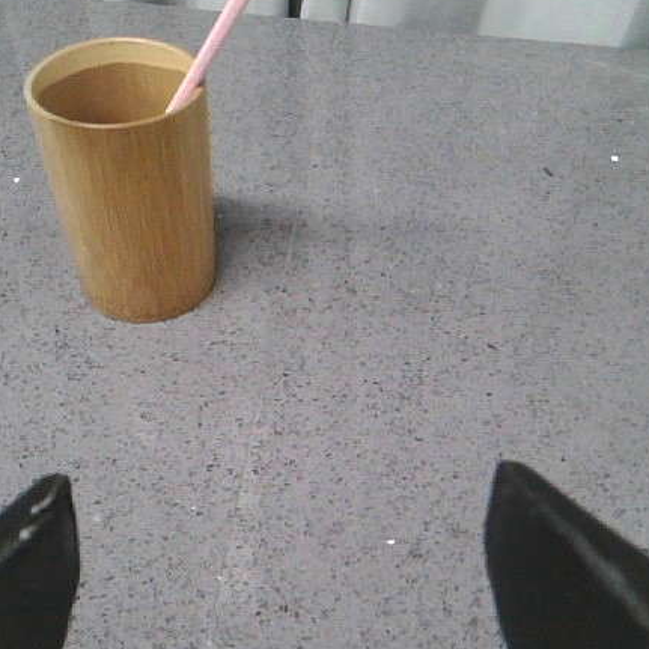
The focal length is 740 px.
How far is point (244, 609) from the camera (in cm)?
31.2
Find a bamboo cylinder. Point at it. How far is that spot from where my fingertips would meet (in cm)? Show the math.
Where the fingertips would meet: pixel (298, 524), depth: about 11.7 cm
Bamboo cylinder: pixel (128, 166), depth: about 33.3 cm
Ahead = object depth - fingertip depth = 33.3 - 11.7 = 21.6 cm
Right of the fingertips: about -7.1 cm
Down from the fingertips: about -10.1 cm
Straight-line distance = sqrt(ahead^2 + right^2 + down^2) = sqrt(21.6^2 + (-7.1)^2 + (-10.1)^2) = 24.9 cm
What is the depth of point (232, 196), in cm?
49.3
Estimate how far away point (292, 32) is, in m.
0.639
